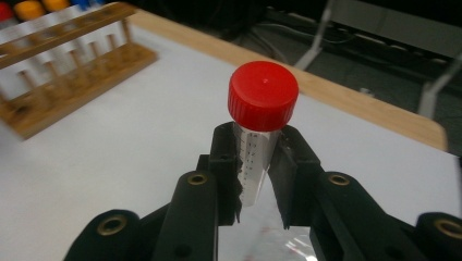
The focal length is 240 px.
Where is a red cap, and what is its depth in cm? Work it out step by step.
Pixel: (264, 86)
Opposite edges: (256, 131), (268, 62)
Size in the image = √((268 - 256)² + (131 - 62)²) = 70 px
Real size ≈ 1.9 cm
Depth = focal length × real size / size in the image = 240 × 1.9 / 70 = 6.5 cm
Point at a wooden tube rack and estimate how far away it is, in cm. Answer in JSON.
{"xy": [33, 111], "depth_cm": 31.2}
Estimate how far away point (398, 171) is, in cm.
30.7
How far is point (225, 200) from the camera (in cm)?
8.0
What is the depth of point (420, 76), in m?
1.589
